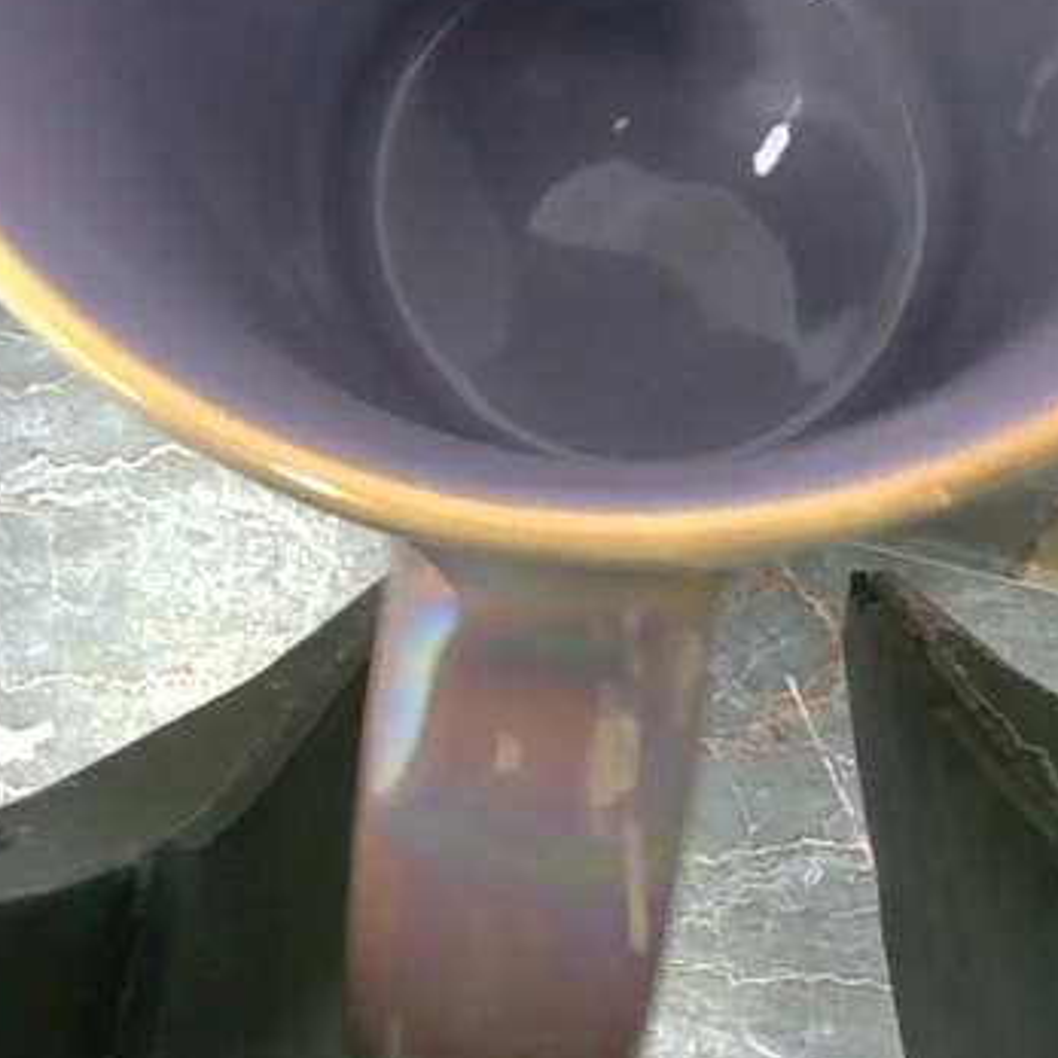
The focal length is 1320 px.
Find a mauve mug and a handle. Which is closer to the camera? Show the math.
Mauve mug: at (635, 123), depth ≈ 17.2 cm
Handle: at (538, 660), depth ≈ 7.3 cm
Comparison: 7.3 < 17.2
Closer: handle
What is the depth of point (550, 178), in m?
0.17
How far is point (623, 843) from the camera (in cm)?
7.4
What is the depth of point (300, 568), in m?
0.20
